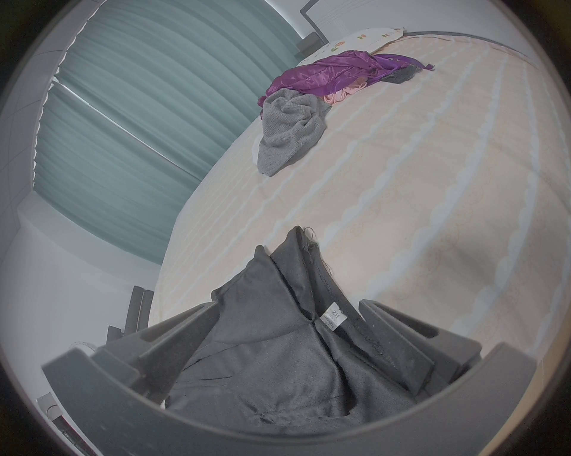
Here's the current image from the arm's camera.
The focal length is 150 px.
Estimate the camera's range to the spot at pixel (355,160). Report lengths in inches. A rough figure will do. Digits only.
8
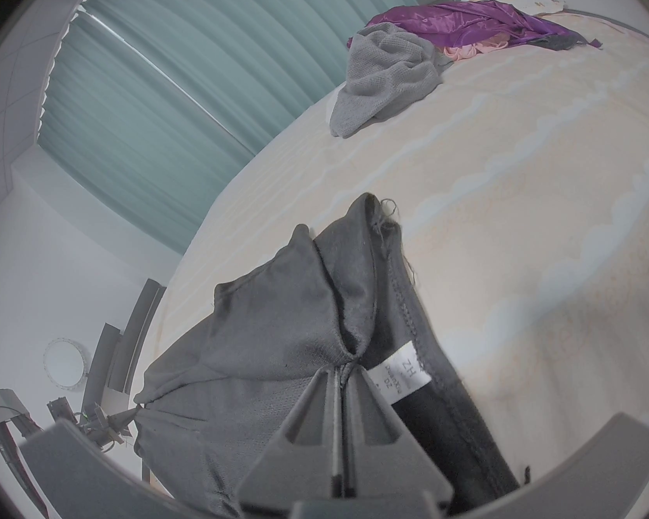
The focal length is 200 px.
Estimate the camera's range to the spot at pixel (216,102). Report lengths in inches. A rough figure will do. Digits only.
45
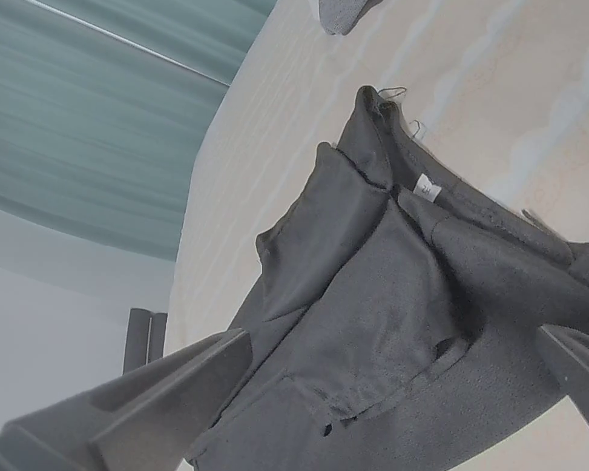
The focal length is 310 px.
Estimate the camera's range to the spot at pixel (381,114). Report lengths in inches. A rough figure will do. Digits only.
8
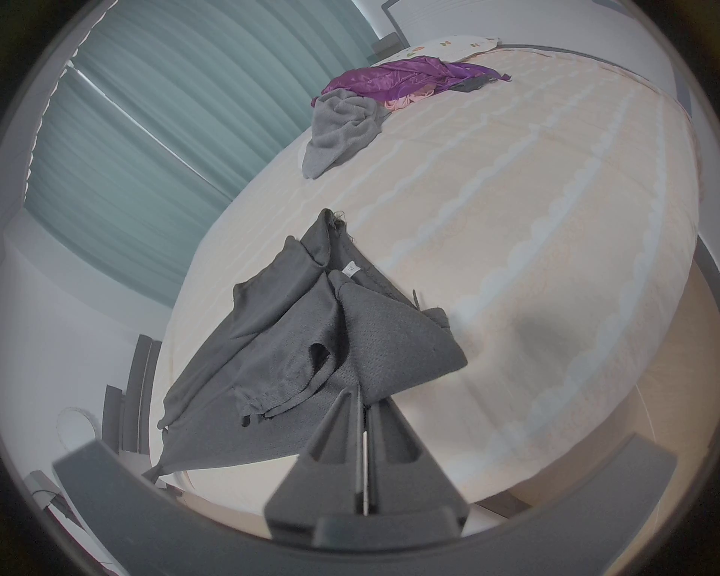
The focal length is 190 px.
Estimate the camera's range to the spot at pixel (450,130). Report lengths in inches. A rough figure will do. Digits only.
8
